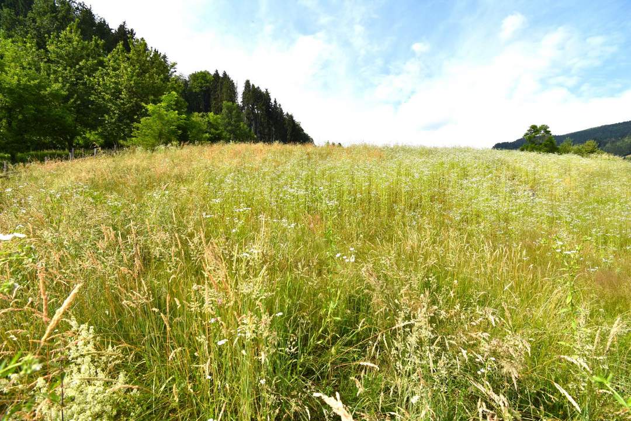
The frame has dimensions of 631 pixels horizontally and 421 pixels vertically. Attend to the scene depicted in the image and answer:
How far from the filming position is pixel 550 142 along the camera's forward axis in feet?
139

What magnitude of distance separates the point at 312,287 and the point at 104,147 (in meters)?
34.2

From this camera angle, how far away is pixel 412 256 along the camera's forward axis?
10.6 feet

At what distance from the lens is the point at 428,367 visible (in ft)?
5.56

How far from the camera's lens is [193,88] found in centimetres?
5716

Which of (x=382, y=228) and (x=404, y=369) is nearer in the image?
(x=404, y=369)

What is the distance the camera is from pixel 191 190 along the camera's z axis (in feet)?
19.0

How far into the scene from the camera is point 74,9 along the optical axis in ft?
142

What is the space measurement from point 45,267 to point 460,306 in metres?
3.69

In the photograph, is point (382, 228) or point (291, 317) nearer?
point (291, 317)

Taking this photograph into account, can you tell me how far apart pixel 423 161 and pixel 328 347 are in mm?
9467

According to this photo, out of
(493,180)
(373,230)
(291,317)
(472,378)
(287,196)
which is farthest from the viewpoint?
(493,180)

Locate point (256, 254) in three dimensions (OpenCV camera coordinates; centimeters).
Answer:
(-45, 34, 201)

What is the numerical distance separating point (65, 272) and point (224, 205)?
2908 mm

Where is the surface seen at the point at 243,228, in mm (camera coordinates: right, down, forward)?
(-1071, 273, 3904)

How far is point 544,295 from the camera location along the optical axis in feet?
9.39

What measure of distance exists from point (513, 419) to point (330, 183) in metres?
5.78

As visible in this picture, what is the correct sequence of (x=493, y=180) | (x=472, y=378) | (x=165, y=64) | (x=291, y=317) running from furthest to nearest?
(x=165, y=64) > (x=493, y=180) > (x=291, y=317) > (x=472, y=378)

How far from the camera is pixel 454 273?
2.90 metres

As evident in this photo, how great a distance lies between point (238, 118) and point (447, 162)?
162 ft

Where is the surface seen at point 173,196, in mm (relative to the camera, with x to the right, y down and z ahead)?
(-2518, -243, 4656)

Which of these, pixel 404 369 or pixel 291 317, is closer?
pixel 404 369

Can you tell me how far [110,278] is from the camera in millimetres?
1989
